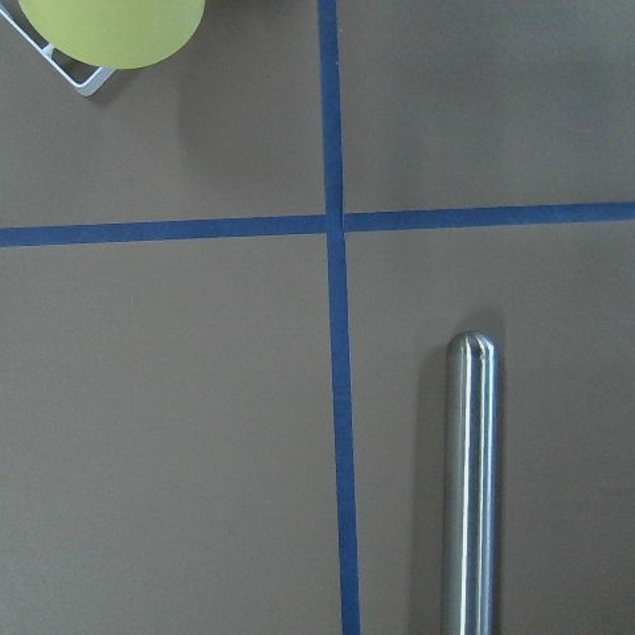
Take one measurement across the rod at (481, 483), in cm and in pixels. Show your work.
True size: about 3.0 cm
Endpoints: (446, 483), (501, 484)
Apparent size = sqrt((501 - 446)^2 + (484 - 483)^2) = 55 px
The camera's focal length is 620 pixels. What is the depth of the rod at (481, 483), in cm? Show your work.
Depth = focal length * true size / apparent size = 620 * 3.0 / 55 = 33.8 cm
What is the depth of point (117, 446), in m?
0.33
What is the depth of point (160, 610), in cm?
33.3
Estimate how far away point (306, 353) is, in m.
0.33
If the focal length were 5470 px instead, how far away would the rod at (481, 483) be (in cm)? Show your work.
Depth = focal length * true size / apparent size = 5470 * 3.0 / 55 = 298.4 cm
